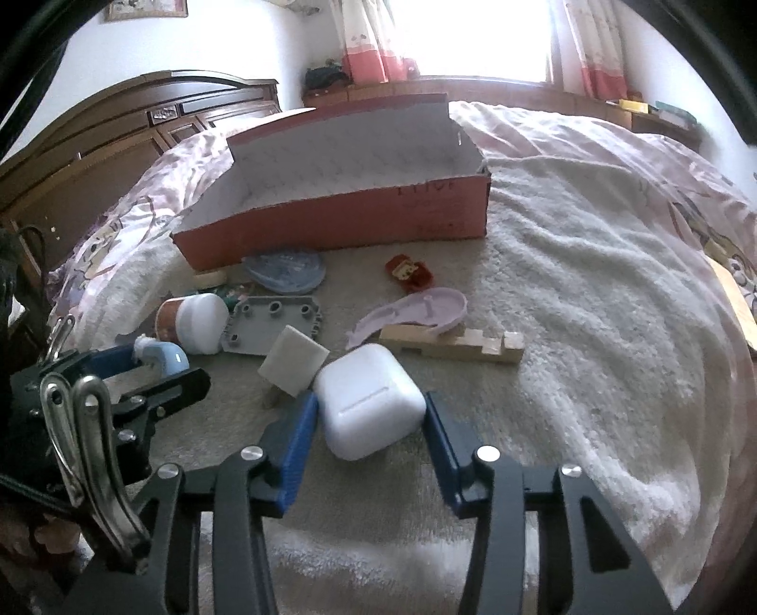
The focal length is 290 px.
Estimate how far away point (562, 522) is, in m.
0.046
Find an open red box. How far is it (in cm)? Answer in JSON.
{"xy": [360, 213], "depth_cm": 18.6}
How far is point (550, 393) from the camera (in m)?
0.121
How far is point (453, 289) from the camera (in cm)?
16.3
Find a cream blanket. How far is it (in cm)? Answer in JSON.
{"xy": [592, 308], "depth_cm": 14.3}
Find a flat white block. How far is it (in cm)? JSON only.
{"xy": [294, 362], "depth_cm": 13.8}
